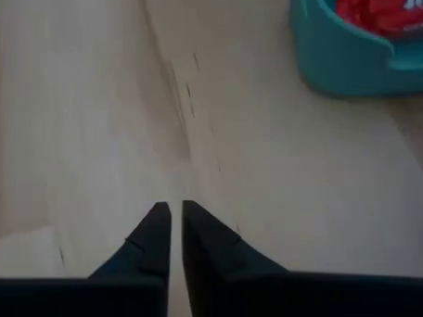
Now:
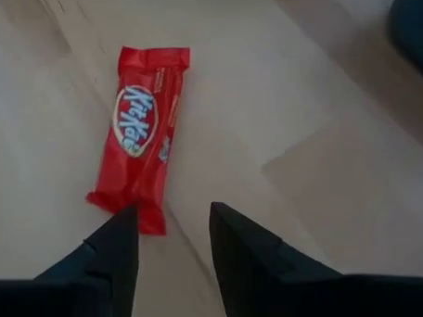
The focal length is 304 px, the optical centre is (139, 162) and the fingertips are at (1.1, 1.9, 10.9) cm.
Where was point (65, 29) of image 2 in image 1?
[191, 135]
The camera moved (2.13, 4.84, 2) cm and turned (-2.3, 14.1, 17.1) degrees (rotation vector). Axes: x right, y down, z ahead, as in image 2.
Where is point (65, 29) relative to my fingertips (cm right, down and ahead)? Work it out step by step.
Match in image 1: (191, 135)
Lens distortion: small
With the camera's turn undone = (191, 135) rotated by (2.3, -14.1, -17.1) degrees = (105, 120)
Shift in y = 120 - 29 = 91 px
Pixels from centre = 120 - 162 = -42 px
Depth = (focal length * move down - pixels from centre * move ahead) / shift = (304 * 4.84 - (-42) * 2) / 91 = (1471.36 - (-84)) / 91 = 1555.36 / 91 = 17.1 cm
Right of the camera = (x - centre x) * depth / focal length = (65 - 139) * 17.1 / 304 = -4.2 cm
Down from the camera = (y - centre y) * depth / focal length = (29 - 162) * 17.1 / 304 = -7.5 cm
From the fingertips = (right, down, depth) - fingertips = (-4.2, -7.5, 17.1) - (1.1, 1.9, 10.9) = (-5.3, -9.4, 6.2) cm
Is that point where the fingertips would close? no
